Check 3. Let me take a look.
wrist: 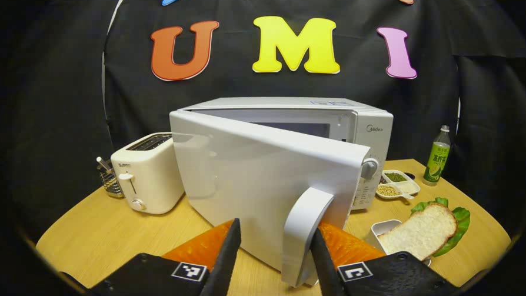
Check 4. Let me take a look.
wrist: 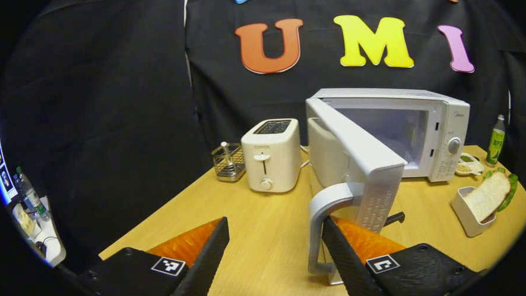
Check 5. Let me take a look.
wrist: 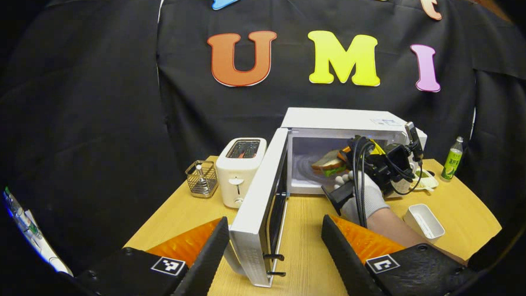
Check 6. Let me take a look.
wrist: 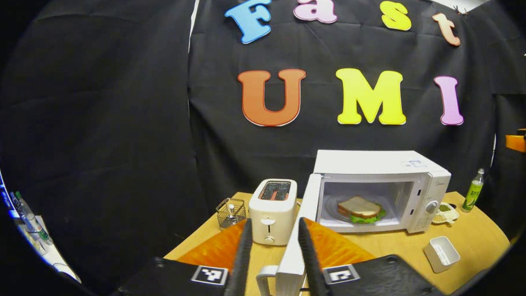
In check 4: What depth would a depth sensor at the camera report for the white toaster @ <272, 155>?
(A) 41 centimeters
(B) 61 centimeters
A
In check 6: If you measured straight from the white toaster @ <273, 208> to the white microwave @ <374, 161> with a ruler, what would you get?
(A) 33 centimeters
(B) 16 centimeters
A
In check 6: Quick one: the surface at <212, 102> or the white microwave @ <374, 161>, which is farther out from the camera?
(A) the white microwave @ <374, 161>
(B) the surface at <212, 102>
B
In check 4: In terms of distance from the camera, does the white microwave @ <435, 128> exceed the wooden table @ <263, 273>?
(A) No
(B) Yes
B
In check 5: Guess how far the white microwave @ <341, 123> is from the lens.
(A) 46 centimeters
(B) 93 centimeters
A
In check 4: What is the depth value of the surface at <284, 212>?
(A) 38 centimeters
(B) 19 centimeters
A
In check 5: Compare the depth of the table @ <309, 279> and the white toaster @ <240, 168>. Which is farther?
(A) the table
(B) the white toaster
B
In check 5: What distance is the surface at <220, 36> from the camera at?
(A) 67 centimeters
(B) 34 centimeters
A
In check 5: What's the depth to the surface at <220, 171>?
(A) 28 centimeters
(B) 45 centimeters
B
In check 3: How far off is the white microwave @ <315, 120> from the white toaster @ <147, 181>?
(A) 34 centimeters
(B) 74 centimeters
A
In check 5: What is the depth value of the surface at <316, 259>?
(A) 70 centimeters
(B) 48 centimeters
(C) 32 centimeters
C
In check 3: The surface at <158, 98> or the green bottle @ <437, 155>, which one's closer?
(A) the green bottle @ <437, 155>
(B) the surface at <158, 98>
A
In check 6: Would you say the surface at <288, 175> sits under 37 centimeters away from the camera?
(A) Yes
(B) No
B
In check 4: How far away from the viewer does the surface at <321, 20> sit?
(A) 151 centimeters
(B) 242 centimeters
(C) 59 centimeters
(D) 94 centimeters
C
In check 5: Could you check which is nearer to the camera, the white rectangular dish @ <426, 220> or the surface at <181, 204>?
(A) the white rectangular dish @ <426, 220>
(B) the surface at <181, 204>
A
